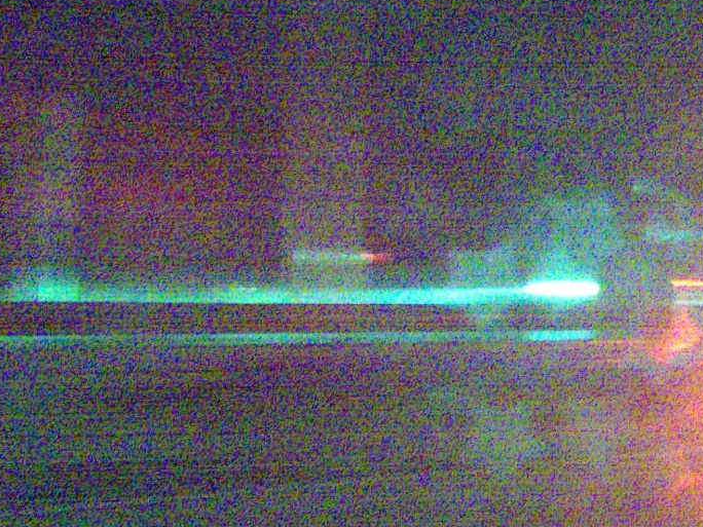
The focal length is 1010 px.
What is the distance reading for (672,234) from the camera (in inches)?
1278

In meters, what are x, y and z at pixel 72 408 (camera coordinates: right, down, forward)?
(-2.06, 1.08, 8.48)

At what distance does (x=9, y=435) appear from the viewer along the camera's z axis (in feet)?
26.8

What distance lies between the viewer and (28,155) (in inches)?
1018

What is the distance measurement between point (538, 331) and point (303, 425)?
2.52 meters

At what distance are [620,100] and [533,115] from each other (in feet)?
17.3

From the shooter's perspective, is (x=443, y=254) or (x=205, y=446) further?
(x=443, y=254)

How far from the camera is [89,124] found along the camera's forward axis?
29.7 meters

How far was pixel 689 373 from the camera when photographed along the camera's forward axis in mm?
10500

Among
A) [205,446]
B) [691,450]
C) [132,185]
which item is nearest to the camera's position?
[691,450]

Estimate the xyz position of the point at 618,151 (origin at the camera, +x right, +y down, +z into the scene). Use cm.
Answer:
(946, -388, 3526)

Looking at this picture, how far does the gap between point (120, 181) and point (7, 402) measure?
22.0 m

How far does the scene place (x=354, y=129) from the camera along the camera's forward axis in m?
35.3

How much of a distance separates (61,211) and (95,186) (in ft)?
19.0

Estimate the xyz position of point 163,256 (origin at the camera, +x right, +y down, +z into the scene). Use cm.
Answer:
(-425, -16, 2576)

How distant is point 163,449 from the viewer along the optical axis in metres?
8.28

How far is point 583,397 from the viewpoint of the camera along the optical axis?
965cm

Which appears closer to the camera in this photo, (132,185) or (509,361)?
(509,361)

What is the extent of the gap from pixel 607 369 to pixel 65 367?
521 centimetres

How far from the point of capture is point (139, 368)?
28.2 feet

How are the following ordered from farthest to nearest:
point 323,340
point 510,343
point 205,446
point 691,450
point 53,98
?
point 53,98, point 510,343, point 323,340, point 205,446, point 691,450

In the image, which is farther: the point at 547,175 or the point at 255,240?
the point at 547,175

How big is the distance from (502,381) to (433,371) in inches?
26.5
